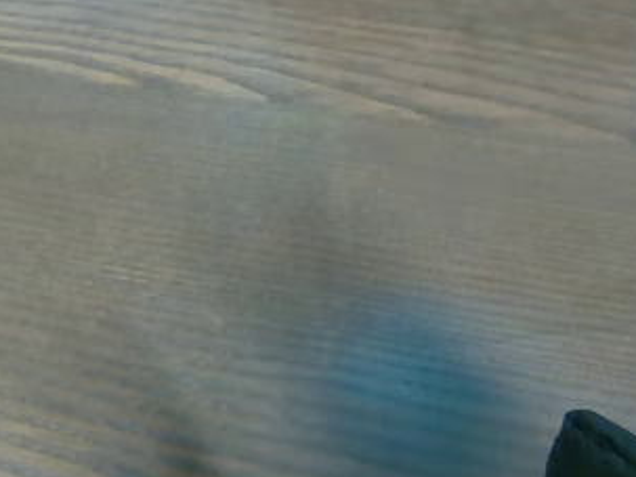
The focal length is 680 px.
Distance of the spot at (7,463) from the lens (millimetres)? 201 millimetres
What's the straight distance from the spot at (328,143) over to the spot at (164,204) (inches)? 3.0 inches
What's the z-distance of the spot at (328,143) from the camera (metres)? 0.297 metres
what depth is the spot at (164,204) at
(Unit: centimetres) 26.7 centimetres
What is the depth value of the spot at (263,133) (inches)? 11.7 inches
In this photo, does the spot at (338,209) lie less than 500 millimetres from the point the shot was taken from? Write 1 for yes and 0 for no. 1
